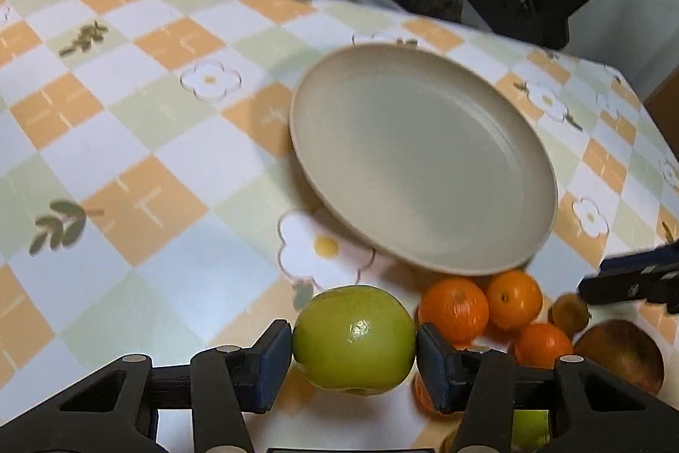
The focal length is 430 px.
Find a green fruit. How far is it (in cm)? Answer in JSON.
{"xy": [352, 334], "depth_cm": 14.0}
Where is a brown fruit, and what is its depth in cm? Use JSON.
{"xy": [616, 344], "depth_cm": 20.8}
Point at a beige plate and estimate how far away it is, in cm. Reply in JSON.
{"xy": [422, 158], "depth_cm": 29.4}
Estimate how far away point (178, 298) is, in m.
0.202
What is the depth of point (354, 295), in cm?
15.1
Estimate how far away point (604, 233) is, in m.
0.326
